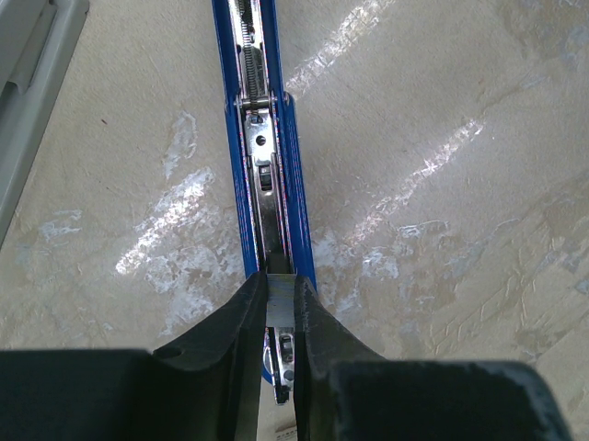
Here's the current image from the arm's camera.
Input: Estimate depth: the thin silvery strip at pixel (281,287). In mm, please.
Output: 148 millimeters.
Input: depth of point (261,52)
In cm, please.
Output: 14.3 centimeters.
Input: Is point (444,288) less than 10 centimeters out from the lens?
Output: No.
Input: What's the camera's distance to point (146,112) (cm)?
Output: 16.9 centimeters.
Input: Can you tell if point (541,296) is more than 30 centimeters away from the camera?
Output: No.
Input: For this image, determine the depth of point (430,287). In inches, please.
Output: 7.5 inches.
